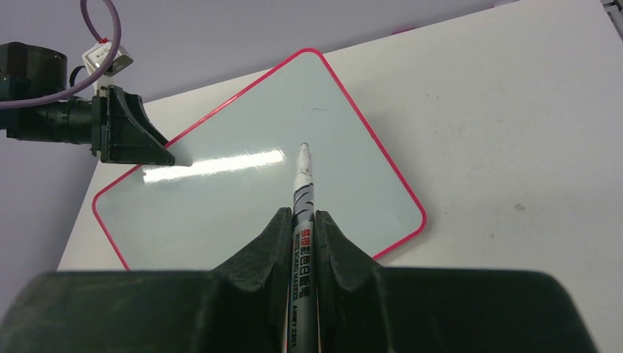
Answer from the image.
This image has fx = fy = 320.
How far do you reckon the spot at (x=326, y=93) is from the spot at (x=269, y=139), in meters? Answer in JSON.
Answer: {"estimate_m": 0.100}
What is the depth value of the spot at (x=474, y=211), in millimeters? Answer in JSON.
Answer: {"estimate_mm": 439}
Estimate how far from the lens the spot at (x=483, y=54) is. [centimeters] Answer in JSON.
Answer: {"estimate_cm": 54.3}
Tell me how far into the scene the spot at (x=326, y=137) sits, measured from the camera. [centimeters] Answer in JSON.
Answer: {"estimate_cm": 42.9}
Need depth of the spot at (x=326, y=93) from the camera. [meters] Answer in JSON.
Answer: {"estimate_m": 0.426}
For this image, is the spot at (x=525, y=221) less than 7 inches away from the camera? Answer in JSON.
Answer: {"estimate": false}
